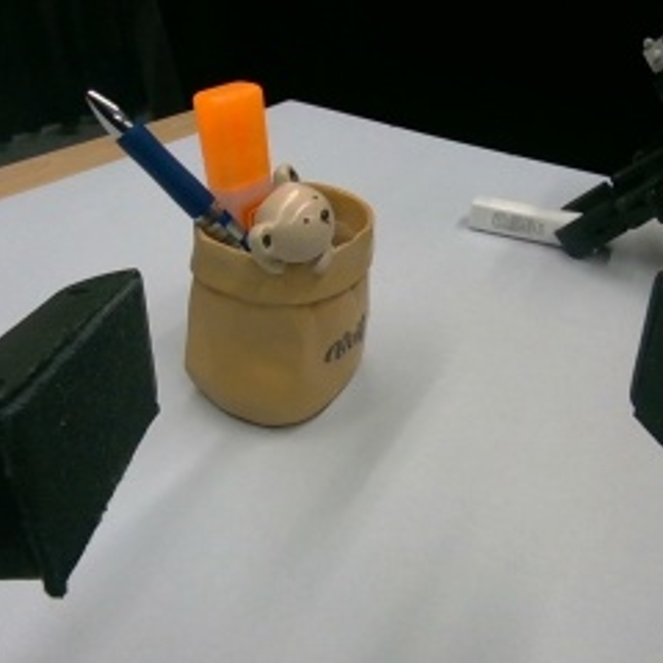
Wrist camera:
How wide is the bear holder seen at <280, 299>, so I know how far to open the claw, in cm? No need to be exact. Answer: around 7 cm
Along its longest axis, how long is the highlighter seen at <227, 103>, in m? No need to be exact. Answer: around 0.05 m
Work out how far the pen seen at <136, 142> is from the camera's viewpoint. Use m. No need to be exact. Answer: around 0.20 m
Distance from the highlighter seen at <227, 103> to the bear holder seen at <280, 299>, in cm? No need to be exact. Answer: around 7 cm
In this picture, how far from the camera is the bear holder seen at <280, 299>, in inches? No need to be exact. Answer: around 9 in
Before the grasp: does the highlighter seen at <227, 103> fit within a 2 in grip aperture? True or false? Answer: true
